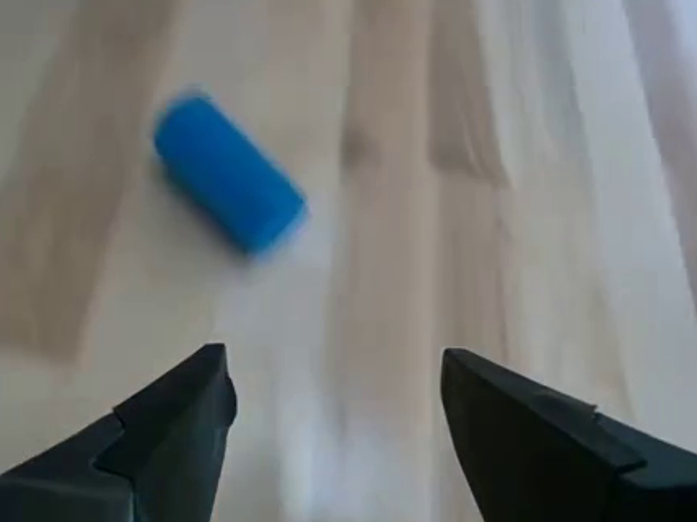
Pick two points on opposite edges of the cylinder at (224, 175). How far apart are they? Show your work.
True size ~ 6.7 cm
Edges: (163, 112), (285, 238)
Size in the image = sqrt((285 - 163)**2 + (238 - 112)**2) = 175 px
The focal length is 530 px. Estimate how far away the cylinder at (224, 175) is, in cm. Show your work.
Depth = focal length * true size / size in the image = 530 * 6.7 / 175 = 20.3 cm
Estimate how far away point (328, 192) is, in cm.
23.3
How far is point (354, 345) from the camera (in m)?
0.205
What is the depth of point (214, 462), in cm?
9.1
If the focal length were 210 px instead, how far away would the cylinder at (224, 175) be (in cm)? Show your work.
Depth = focal length * true size / size in the image = 210 * 6.7 / 175 = 8.0 cm
